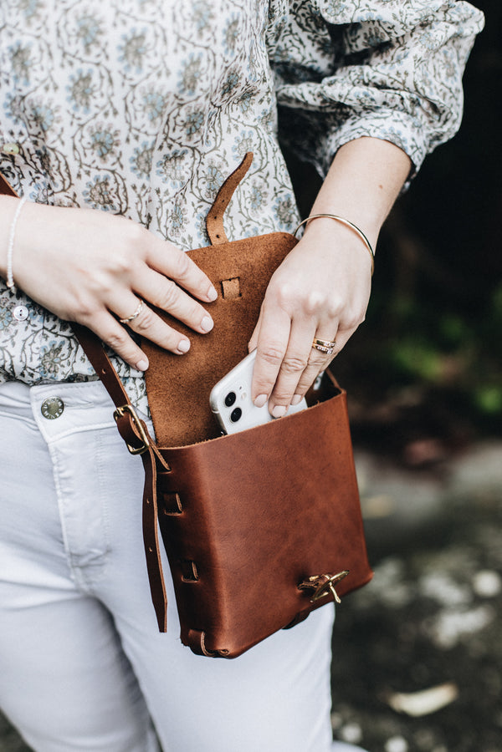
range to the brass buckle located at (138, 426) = 70.4 cm
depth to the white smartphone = 74.0 cm
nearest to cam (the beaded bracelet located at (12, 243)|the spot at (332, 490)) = The beaded bracelet located at (12, 243)
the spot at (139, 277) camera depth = 69.4 cm
